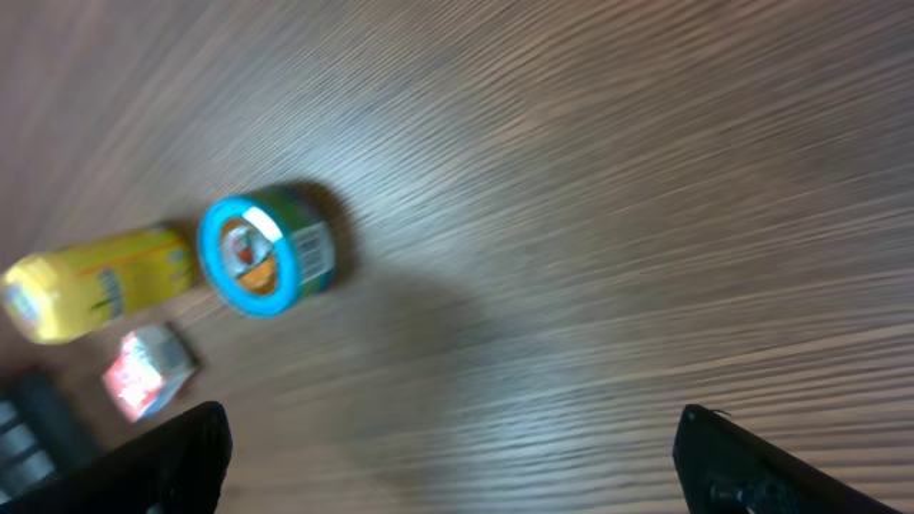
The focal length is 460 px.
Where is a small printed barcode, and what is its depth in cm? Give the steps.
Pixel: (312, 237)
Edges: (310, 228), (318, 276)
Apparent size = √((318 − 310)² + (276 − 228)²) = 49 px
Real size ≈ 2.7 cm
Depth = focal length × real size / apparent size = 460 × 2.7 / 49 = 25.3 cm
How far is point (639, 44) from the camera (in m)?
0.175
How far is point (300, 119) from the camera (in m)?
0.257
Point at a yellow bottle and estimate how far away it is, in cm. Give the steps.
Pixel: (77, 286)
Edges: (89, 244), (106, 321)
Apparent size = √((106 − 89)² + (321 − 244)²) = 79 px
Real size ≈ 4.9 cm
Depth = focal length × real size / apparent size = 460 × 4.9 / 79 = 28.5 cm
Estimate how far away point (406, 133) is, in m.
0.231
